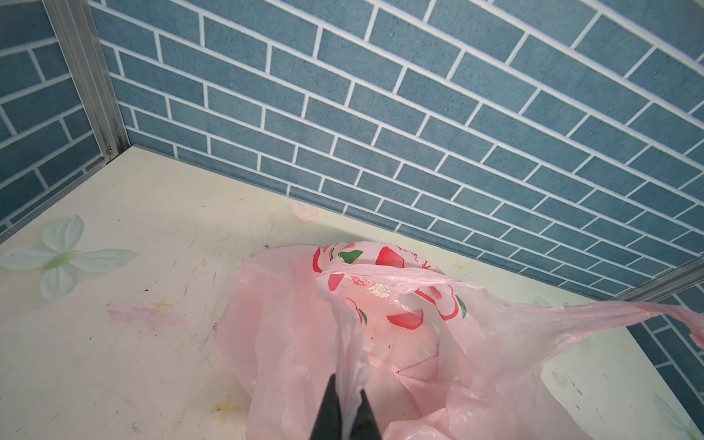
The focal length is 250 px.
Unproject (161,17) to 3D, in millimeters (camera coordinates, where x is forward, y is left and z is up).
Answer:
(333, 243, 282)

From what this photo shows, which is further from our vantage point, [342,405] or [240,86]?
[240,86]

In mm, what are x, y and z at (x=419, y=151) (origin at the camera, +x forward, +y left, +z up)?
(431, -134, 144)

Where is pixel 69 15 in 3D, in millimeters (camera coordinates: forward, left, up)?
(319, 351, 272)

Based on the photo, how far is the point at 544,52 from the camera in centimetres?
32.5

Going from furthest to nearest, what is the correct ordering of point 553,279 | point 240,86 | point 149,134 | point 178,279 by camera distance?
1. point 553,279
2. point 149,134
3. point 240,86
4. point 178,279

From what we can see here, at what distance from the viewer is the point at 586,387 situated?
17.07 inches

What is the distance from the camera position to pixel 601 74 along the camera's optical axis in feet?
1.10

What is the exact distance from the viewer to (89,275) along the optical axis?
0.29 m

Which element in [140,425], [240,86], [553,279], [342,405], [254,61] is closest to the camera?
[342,405]

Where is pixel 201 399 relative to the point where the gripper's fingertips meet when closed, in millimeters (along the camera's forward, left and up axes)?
(158, 143, -100)

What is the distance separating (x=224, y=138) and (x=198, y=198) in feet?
0.38

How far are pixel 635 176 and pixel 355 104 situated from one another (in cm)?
50.1

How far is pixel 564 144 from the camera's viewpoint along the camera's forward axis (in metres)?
0.40

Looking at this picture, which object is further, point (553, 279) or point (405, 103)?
point (553, 279)

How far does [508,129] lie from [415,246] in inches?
9.62

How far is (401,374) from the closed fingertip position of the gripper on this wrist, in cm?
26.8

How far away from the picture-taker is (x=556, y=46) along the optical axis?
32.0 cm

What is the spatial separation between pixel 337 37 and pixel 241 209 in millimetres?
280

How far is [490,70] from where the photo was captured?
343 mm

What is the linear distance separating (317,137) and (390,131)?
126mm

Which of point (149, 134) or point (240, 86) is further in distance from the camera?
point (149, 134)

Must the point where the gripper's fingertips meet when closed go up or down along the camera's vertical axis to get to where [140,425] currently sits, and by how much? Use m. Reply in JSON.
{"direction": "down", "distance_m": 0.107}

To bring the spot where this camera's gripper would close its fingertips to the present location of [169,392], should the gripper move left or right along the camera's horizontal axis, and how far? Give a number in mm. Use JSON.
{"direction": "left", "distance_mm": 173}

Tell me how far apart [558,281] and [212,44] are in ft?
2.85

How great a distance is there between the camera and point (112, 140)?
430 millimetres

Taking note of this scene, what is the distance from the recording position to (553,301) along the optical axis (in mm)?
559
